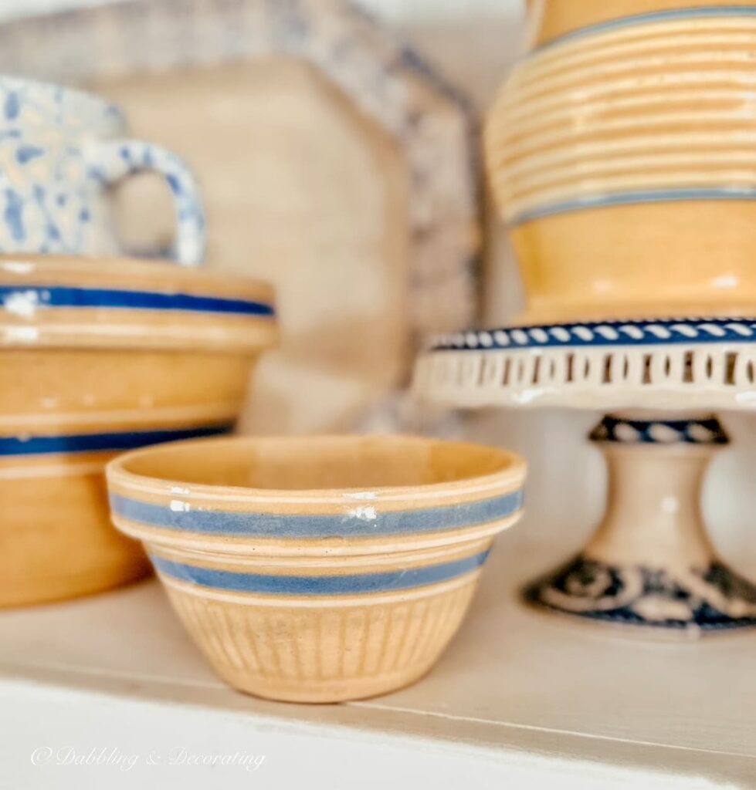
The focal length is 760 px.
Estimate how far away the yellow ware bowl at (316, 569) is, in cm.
24.9
